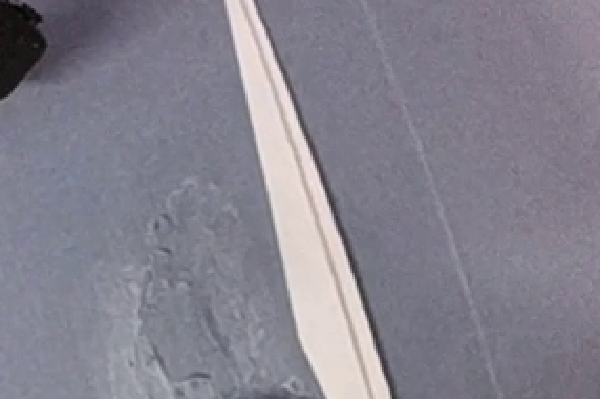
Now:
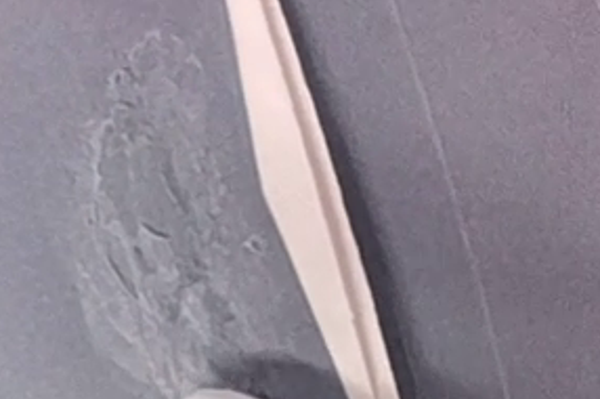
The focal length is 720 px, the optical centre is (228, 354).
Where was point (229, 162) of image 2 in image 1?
[266, 311]
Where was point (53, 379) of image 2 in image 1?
out of view
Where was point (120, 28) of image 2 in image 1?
[153, 173]
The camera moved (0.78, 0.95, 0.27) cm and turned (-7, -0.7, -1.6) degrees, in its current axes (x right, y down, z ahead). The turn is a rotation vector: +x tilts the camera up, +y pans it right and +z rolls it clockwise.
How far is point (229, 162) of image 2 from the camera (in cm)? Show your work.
Match in image 1: (266, 311)
Lens distortion: small
With the camera's turn undone = (266, 311) rotated by (7, 0.7, 1.6) degrees = (278, 223)
Disparity in y = 223 − 162 = 61 px
Pixels from centre = 223 − 354 = -131 px
Depth = (focal length × move down − pixels from centre × move ahead) / disparity = (720 × 0.95 − (-131) × 0.27) / 61 = (684 − (-35.37)) / 61 = 719.37 / 61 = 11.8 cm
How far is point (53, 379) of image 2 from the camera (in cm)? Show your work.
Match in image 1: out of view, so can't triangulate
Estimated depth ≈ 12.4 cm
